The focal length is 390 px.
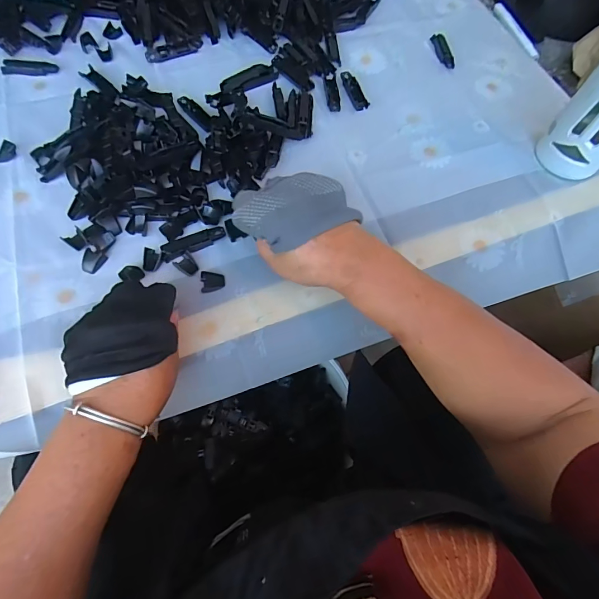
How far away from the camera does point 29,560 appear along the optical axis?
0.753ft

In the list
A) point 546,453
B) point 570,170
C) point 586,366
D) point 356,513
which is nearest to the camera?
point 356,513

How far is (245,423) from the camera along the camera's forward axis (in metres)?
0.535

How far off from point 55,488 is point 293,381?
359 mm

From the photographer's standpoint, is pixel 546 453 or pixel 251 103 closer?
pixel 546 453

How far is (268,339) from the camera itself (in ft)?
1.225

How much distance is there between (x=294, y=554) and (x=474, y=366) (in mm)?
180

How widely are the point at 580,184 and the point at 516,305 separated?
0.318 m

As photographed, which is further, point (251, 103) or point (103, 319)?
point (251, 103)

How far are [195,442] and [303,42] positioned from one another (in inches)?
21.33

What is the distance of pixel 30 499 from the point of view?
0.244 meters

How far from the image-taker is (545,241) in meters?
0.421

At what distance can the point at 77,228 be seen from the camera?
1.293 feet

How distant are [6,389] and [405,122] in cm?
49.9

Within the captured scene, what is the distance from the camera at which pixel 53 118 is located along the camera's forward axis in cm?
46.1

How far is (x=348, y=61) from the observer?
51.3cm

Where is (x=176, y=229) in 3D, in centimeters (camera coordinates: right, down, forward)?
(-12.6, -7.1, 40.1)

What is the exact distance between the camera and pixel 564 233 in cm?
42.5

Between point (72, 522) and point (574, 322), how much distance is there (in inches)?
27.77

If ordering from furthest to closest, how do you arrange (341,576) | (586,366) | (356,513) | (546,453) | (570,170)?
(586,366), (570,170), (546,453), (356,513), (341,576)

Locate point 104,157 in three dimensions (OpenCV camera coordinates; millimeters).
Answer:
(-209, -152, 418)

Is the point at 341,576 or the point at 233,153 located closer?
the point at 341,576

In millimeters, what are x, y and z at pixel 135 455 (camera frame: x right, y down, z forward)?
(-118, 112, 281)
